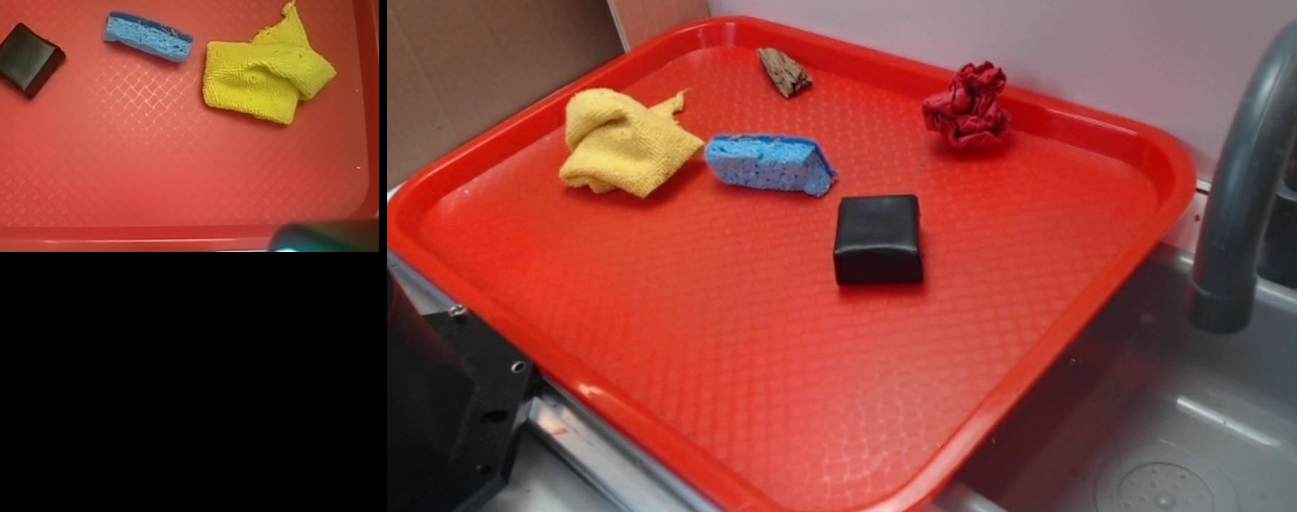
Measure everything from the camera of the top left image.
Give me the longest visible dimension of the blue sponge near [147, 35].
7.0 cm, roughly.
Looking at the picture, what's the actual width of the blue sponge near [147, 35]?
It's about 2.6 cm across.
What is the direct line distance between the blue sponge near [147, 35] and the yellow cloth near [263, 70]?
~9.7 cm
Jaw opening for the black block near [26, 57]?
4.6 cm wide.
